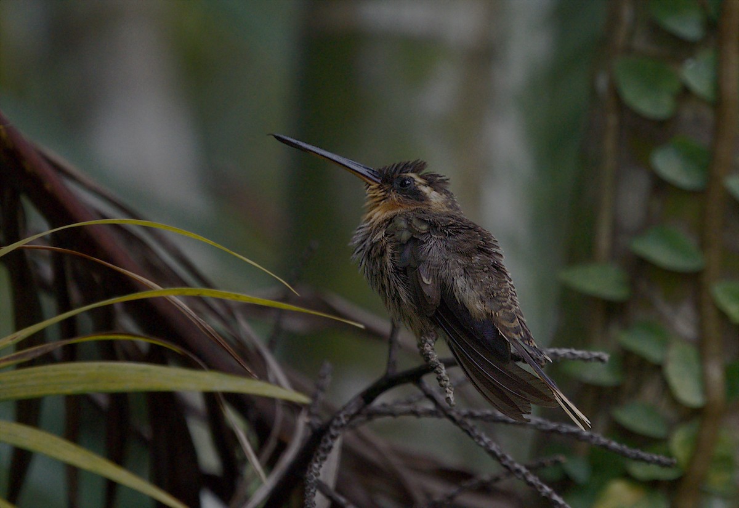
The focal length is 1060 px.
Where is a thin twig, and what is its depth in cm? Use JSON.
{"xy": [507, 421], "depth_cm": 25.8}
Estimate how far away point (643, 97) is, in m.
0.336
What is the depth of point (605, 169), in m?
0.346
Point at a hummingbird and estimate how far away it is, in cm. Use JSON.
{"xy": [447, 282], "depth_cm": 29.0}
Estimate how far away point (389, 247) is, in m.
0.308
